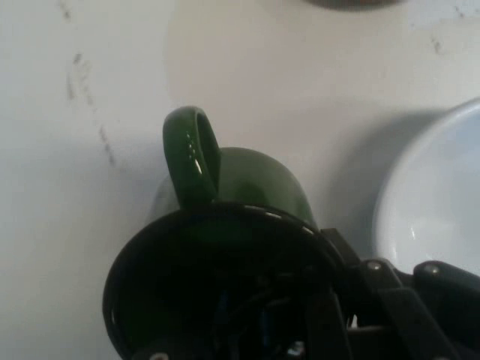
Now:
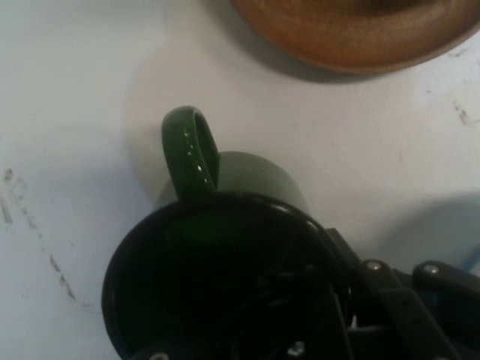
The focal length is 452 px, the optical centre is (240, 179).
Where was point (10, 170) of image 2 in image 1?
[79, 55]
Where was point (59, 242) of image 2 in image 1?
[110, 117]
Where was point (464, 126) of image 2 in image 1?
[437, 55]
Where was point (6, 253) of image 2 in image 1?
[67, 120]
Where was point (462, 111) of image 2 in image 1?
[437, 42]
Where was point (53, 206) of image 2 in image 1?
[109, 87]
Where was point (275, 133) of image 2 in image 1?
[289, 47]
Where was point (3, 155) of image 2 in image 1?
[75, 42]
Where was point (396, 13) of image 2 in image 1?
out of view
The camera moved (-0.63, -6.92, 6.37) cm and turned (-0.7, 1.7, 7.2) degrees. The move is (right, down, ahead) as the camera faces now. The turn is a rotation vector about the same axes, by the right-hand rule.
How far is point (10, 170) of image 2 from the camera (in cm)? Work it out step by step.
In image 1: (79, 55)
Lens distortion: small
Without the rotation = (79, 55) rotated by (0.7, -1.7, -7.2) degrees = (48, 70)
Shift in y = 70 − 170 = -100 px
Pixels from centre = 70 − 179 = -109 px
Depth = (focal length × move down − pixels from centre × move ahead) / shift = (452 × (-6.92) − (-109) × 6.37) / (-100) = (-3127.84 − (-694.33)) / (-100) = -2433.51 / (-100) = 24.3 cm
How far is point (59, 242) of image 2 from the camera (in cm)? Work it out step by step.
In image 1: (110, 117)
Lens distortion: small
Without the rotation = (110, 117) rotated by (0.7, -1.7, -7.2) degrees = (88, 129)
Shift in y = 129 − 242 = -113 px
Pixels from centre = 129 − 179 = -50 px
Depth = (focal length × move down − pixels from centre × move ahead) / shift = (452 × (-6.92) − (-50) × 6.37) / (-113) = (-3127.84 − (-318.5)) / (-113) = -2809.34 / (-113) = 24.9 cm
